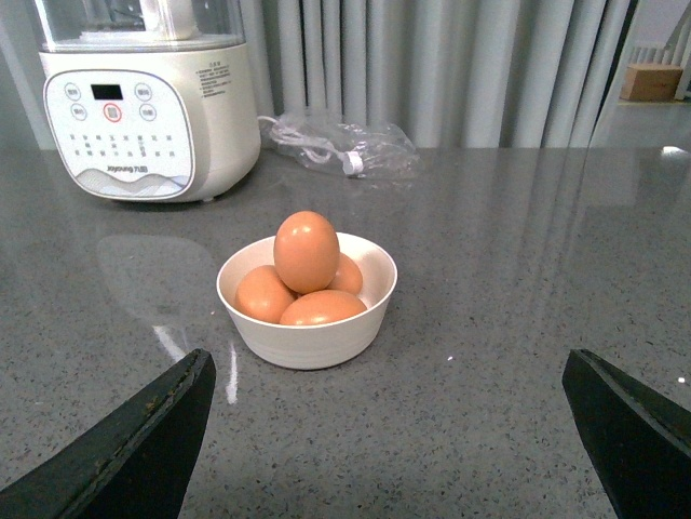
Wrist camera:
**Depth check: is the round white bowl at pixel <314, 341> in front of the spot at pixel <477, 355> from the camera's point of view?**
Yep.

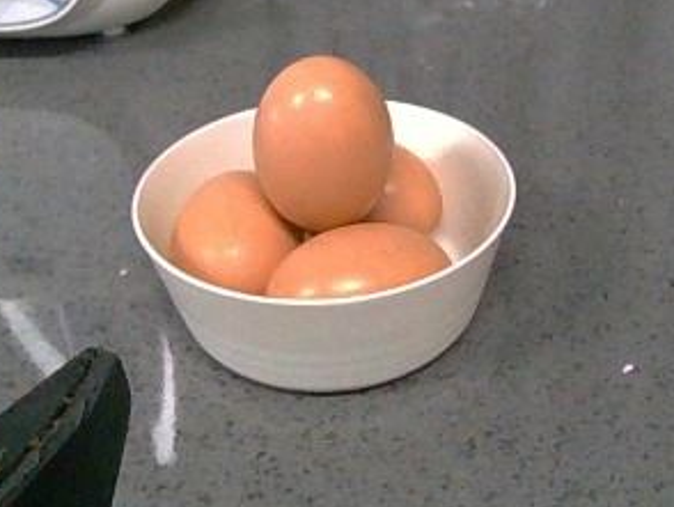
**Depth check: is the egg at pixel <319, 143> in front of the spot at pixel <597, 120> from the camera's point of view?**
Yep.

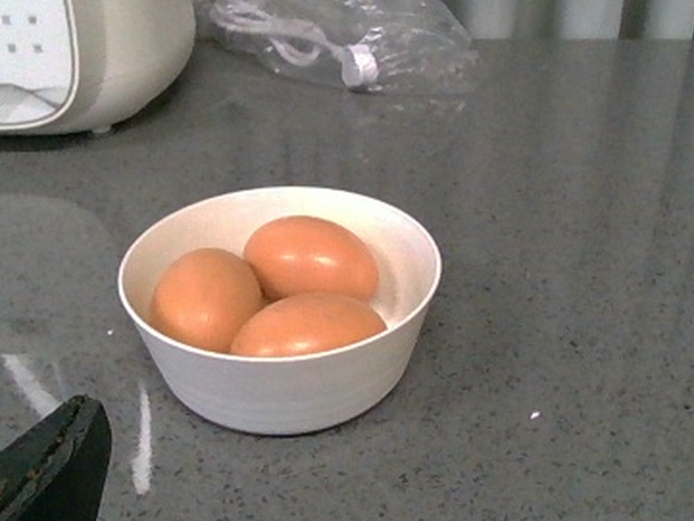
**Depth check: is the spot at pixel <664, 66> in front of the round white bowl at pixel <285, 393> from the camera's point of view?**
Nope.

